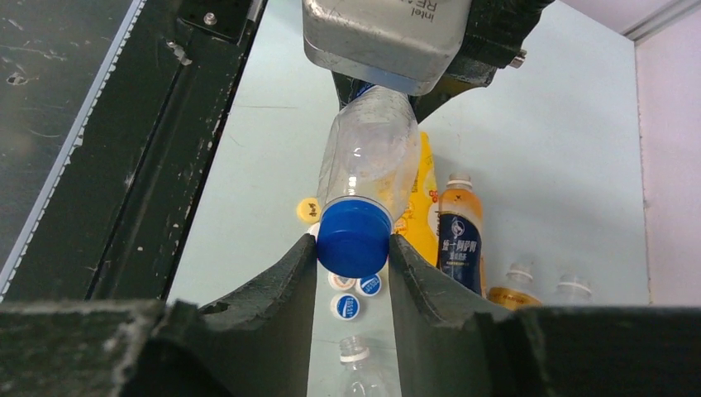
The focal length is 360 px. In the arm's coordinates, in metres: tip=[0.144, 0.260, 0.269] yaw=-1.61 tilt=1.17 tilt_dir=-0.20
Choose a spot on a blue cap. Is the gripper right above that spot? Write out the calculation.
Blue cap: pixel (356, 225)
Spot straight below the gripper: (351, 241)
Gap right in the image ~ -0.001 m
Gap up in the image ~ 0.005 m
Image right, in the arm's axes = (cos(yaw), sin(yaw)) = (cos(-1.61), sin(-1.61)) = (-0.039, -0.999)
Image up, in the arm's axes = (-sin(yaw), cos(yaw)) = (0.999, -0.039)
Move = gap right * image right + gap up * image up = -0.001 * (-0.039, -0.999) + 0.005 * (0.999, -0.039) = (0.005, 0.001) m
Target = tip + move = (0.144, 0.260) + (0.005, 0.001) = (0.149, 0.261) m
Distance to move = sqrt(0.005**2 + 0.001**2) = 0.005 m
Lined up (within 0.02 m)? 0.005 < 0.02, so yes
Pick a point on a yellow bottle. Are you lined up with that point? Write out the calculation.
Yellow bottle: pixel (459, 202)
Spot straight below the gripper: (351, 241)
Gap right in the image ~ 0.210 m
Gap up in the image ~ 0.084 m
Image right, in the arm's axes = (cos(yaw), sin(yaw)) = (cos(-1.61), sin(-1.61)) = (-0.039, -0.999)
Image up, in the arm's axes = (-sin(yaw), cos(yaw)) = (0.999, -0.039)
Move = gap right * image right + gap up * image up = 0.210 * (-0.039, -0.999) + 0.084 * (0.999, -0.039) = (0.076, -0.213) m
Target = tip + move = (0.144, 0.260) + (0.076, -0.213) = (0.220, 0.047) m
Distance to move = sqrt(0.076**2 + (-0.213)**2) = 0.226 m
Lined up (within 0.02 m)? 0.226 >= 0.02, so no
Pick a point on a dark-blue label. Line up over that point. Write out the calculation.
Dark-blue label: pixel (459, 233)
Spot straight below the gripper: (351, 241)
Gap right in the image ~ 0.205 m
Gap up in the image ~ 0.046 m
Image right, in the arm's axes = (cos(yaw), sin(yaw)) = (cos(-1.61), sin(-1.61)) = (-0.039, -0.999)
Image up, in the arm's axes = (-sin(yaw), cos(yaw)) = (0.999, -0.039)
Move = gap right * image right + gap up * image up = 0.205 * (-0.039, -0.999) + 0.046 * (0.999, -0.039) = (0.038, -0.207) m
Target = tip + move = (0.144, 0.260) + (0.038, -0.207) = (0.182, 0.053) m
Distance to move = sqrt(0.038**2 + (-0.207)**2) = 0.210 m
Lined up already (within 0.02 m)? 0.210 >= 0.02, so no
